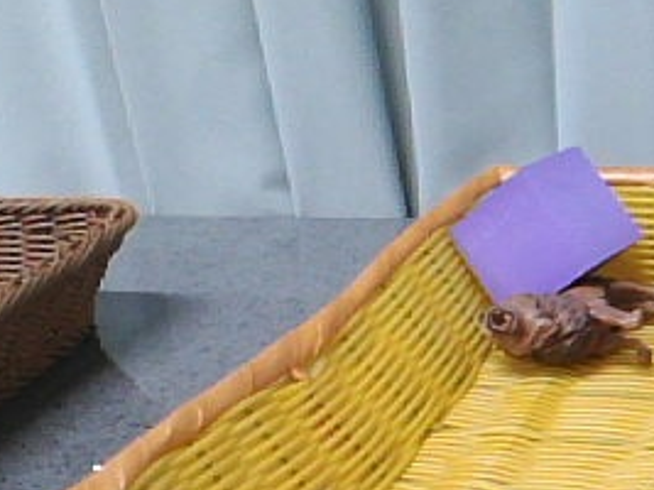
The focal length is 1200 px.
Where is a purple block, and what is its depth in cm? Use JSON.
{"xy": [552, 221], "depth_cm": 58.7}
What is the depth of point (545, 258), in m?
0.583
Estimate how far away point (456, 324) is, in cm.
58.3
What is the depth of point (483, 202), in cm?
60.9
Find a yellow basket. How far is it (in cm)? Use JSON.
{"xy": [366, 447], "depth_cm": 48.9}
